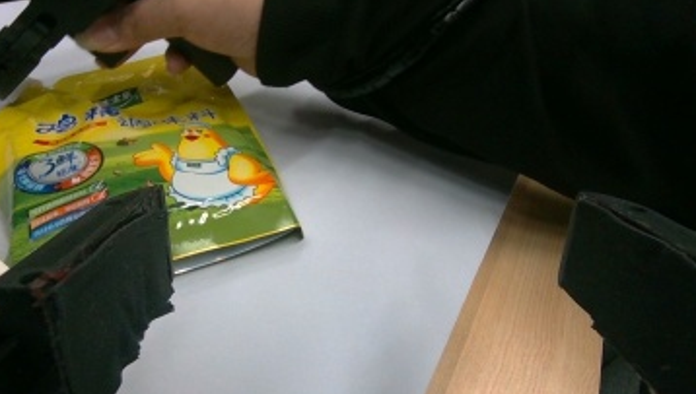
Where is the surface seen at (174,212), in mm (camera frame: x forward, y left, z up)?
(208, 88, -8)

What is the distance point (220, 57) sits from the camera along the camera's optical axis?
263 mm

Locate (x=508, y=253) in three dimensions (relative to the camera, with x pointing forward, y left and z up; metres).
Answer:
(0.279, -0.103, -0.036)

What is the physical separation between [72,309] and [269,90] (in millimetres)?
307

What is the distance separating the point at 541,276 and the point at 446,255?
0.07m

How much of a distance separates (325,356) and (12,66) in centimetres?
23.8

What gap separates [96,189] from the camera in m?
0.21

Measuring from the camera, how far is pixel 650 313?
74 millimetres

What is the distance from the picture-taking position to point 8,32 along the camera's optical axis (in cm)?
22.0

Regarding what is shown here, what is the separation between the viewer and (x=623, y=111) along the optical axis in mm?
219

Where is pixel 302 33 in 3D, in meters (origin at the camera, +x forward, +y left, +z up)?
(0.234, 0.026, 0.092)

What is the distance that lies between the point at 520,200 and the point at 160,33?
271mm

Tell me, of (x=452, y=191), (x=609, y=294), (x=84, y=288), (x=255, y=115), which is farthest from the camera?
(x=255, y=115)

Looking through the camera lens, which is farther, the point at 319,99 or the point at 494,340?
the point at 319,99

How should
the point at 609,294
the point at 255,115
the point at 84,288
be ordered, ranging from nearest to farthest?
1. the point at 84,288
2. the point at 609,294
3. the point at 255,115

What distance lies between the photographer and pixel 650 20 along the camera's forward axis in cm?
20.2

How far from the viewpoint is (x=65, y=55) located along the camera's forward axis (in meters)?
0.34

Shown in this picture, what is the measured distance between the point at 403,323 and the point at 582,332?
11.2 centimetres

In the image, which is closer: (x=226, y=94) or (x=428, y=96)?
(x=428, y=96)

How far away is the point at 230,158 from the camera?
241mm

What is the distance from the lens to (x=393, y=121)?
0.907 ft

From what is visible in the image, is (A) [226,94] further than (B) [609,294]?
Yes

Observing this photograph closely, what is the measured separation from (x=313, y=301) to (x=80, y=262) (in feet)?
0.47
